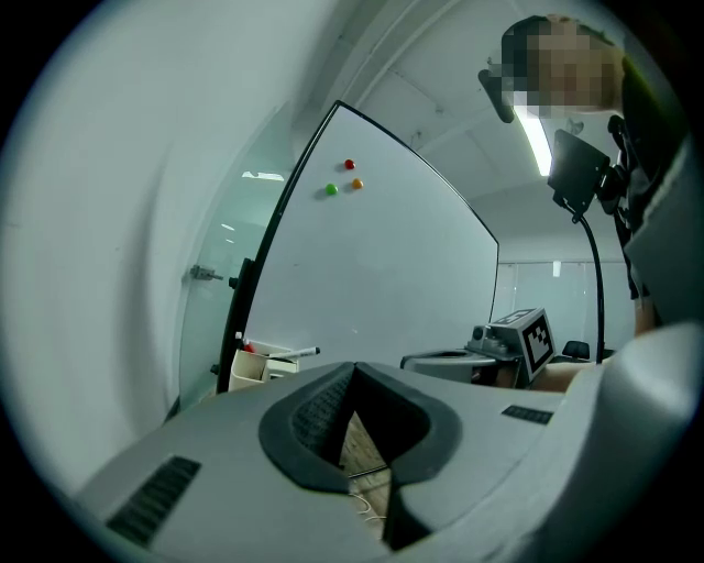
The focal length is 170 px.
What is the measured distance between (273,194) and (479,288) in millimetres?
1804

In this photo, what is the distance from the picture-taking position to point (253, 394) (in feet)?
0.205

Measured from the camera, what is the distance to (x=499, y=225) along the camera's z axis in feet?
8.154

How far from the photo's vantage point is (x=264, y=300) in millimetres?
327

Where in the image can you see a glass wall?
(221, 298)

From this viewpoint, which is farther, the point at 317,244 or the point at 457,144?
the point at 457,144

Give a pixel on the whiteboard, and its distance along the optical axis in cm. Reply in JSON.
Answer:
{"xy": [385, 265], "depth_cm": 45.6}

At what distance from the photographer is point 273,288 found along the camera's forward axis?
0.335 metres

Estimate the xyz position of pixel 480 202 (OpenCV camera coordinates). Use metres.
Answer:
(2.770, -1.662, 2.851)

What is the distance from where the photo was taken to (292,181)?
0.342 metres

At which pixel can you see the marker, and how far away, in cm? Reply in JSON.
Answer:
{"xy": [295, 353], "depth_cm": 31.3}

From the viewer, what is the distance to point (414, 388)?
2.70 inches

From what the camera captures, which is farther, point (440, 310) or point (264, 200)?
point (264, 200)

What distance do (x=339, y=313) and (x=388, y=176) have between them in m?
0.435

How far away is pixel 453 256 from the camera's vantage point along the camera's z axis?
0.608 meters

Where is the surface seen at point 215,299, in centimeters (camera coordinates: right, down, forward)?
(-93.4, 13.5, 95.0)

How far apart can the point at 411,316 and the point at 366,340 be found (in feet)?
0.572

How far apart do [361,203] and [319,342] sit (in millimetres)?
371

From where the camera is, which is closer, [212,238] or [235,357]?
[235,357]

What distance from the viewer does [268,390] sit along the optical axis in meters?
0.067
